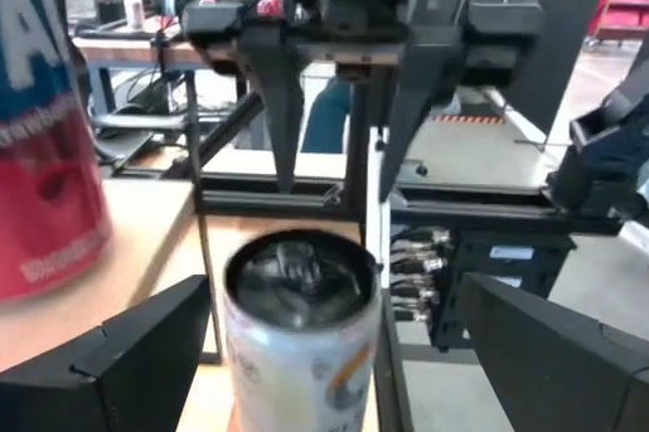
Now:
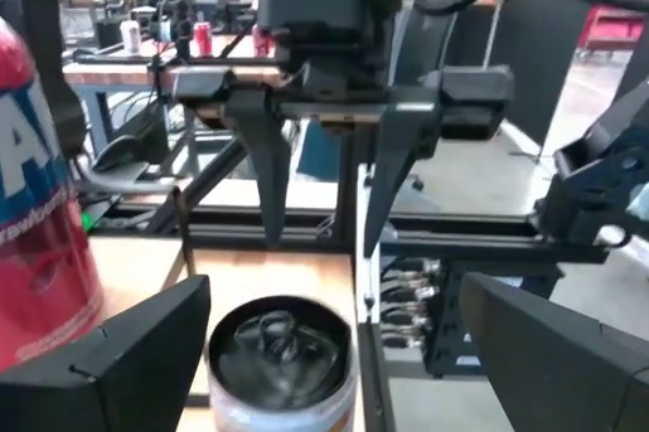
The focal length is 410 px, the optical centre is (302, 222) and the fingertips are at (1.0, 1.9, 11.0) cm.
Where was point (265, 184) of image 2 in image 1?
[278, 125]
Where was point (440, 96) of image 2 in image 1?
[464, 31]
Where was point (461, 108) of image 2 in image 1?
[486, 48]
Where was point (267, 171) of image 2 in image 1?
[281, 113]
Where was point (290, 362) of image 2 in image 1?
[311, 288]
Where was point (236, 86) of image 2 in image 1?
[249, 22]
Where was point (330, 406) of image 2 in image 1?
[352, 334]
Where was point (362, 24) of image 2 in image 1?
out of view
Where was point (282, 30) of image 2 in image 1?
out of view
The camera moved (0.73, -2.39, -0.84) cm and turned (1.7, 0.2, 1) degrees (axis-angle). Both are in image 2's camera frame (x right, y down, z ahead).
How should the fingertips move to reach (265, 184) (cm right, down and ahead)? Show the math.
Same point in image 1: (278, 125)
Lens distortion: small
With the camera's turn undone = (278, 125) rotated by (-1.7, -0.2, -1) degrees = (275, 138)
Parallax in y = 138 - 184 = -46 px
Pixels from centre = 138 - 222 = -84 px
Depth = (focal length · move down - pixels from centre · move ahead) / parallax = (410 · (-2.39) - (-84) · (-0.84)) / (-46) = (-979.9 - 70.56) / (-46) = -1050.46 / (-46) = 22.8 cm
Right of the camera = (x - centre x) · depth / focal length = (265 - 302) · 22.8 / 410 = -2.1 cm
Down from the camera = (y - centre y) · depth / focal length = (184 - 222) · 22.8 / 410 = -2.1 cm
From the fingertips = (right, down, depth) - fingertips = (-2.1, -2.1, 22.8) - (1.0, 1.9, 11.0) = (-3.1, -4.0, 11.8) cm
Between the fingers? no
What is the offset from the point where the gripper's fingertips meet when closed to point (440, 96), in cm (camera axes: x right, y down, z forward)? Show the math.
Same point in image 1: (464, 31)
Lens distortion: small
With the camera's turn undone = (464, 31) rotated by (-1.7, -0.2, -1) degrees = (457, 43)
Parallax in y = 43 - 96 = -53 px
Pixels from centre = 43 - 222 = -179 px
Depth = (focal length · move down - pixels from centre · move ahead) / parallax = (410 · (-2.39) - (-179) · (-0.84)) / (-53) = (-979.9 - 150.36) / (-53) = -1130.26 / (-53) = 21.3 cm
Right of the camera = (x - centre x) · depth / focal length = (440 - 302) · 21.3 / 410 = 7.2 cm
Down from the camera = (y - centre y) · depth / focal length = (96 - 222) · 21.3 / 410 = -6.5 cm
From the fingertips = (right, down, depth) - fingertips = (7.2, -6.5, 21.3) - (1.0, 1.9, 11.0) = (6.2, -8.4, 10.3) cm
Between the fingers? no
